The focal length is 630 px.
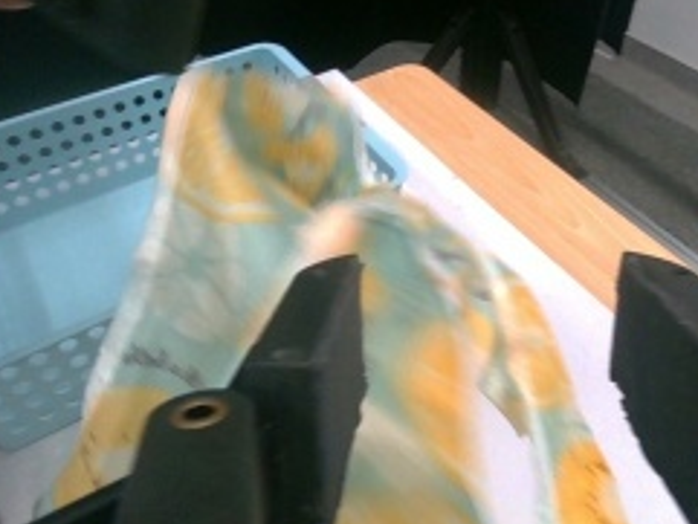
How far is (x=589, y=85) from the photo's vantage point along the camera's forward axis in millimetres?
1702

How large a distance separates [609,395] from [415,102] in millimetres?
367

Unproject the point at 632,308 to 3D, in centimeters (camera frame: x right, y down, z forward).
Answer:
(4.2, 0.7, 8.8)

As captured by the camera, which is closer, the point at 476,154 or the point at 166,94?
the point at 166,94

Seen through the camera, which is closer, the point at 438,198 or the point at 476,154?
the point at 438,198

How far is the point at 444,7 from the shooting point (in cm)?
175.3

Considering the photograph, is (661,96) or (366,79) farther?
(661,96)

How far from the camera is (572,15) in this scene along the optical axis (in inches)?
58.11

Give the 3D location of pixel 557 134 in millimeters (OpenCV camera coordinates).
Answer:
(515, -315, 1501)

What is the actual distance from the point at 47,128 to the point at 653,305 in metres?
0.484

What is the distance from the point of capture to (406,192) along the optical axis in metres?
0.516

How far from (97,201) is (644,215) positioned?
120.4cm

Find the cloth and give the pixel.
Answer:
(401, 400)

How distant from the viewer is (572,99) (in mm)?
1593

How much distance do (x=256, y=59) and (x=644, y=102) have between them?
1.434 metres

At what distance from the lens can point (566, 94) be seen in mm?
1600

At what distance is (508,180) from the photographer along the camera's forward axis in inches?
21.44

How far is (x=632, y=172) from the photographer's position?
1453 millimetres
